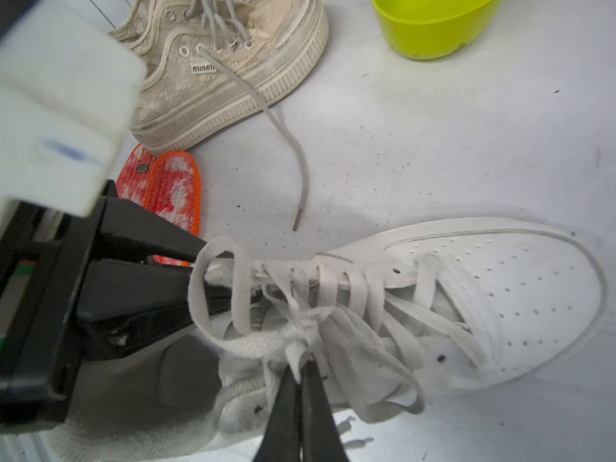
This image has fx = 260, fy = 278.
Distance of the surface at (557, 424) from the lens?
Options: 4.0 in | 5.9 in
5.9 in
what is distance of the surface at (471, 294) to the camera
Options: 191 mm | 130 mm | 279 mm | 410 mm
130 mm
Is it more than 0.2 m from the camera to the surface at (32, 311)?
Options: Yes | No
No
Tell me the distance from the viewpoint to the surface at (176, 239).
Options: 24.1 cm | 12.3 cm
12.3 cm
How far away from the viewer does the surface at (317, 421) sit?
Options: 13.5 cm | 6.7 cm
6.7 cm
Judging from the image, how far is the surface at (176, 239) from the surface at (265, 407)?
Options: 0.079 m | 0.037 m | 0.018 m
0.079 m
